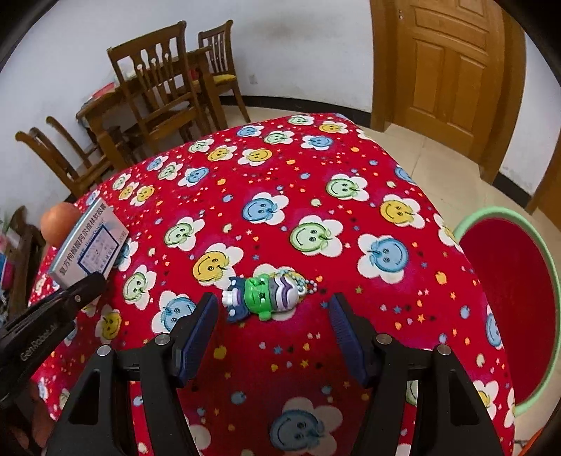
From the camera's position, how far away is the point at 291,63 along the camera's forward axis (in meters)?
1.266

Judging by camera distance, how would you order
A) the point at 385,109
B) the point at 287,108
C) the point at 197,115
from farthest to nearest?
the point at 287,108 → the point at 385,109 → the point at 197,115

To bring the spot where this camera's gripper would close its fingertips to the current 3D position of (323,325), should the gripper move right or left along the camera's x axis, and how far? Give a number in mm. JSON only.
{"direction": "right", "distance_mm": 26}

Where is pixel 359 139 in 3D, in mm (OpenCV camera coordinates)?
(99, -120, 225)

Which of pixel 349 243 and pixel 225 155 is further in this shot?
pixel 225 155

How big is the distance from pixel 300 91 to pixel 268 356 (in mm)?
1854

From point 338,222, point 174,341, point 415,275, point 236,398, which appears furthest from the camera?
point 338,222

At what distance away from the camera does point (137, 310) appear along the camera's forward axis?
5.30 inches

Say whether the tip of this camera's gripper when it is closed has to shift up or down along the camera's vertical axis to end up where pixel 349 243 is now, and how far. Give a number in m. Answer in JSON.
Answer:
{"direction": "up", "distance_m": 0.034}

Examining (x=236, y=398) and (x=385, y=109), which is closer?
(x=236, y=398)

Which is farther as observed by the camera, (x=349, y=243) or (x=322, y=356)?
(x=349, y=243)

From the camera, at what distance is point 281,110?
1670mm

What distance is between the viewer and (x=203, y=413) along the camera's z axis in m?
0.089

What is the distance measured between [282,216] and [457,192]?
1246 mm

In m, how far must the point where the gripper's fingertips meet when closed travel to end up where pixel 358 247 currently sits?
0.064

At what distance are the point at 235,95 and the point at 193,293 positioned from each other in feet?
5.605

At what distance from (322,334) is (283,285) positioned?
0.116 ft

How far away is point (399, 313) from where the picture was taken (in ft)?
0.353

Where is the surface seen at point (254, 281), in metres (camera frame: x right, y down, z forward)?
(-0.012, 0.023, 0.119)

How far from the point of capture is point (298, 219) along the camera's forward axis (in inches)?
6.41

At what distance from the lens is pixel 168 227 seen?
0.181m

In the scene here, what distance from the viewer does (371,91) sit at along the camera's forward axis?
1098 millimetres

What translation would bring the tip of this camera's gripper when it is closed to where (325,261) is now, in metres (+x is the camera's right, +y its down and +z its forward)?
(0.031, -0.023, 0.008)

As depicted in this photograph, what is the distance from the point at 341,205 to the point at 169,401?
0.164 metres

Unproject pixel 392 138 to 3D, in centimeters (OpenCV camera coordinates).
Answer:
(80.9, -70.6, 121.9)

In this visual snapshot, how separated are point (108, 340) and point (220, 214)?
0.481 ft

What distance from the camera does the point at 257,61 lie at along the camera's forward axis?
1407mm
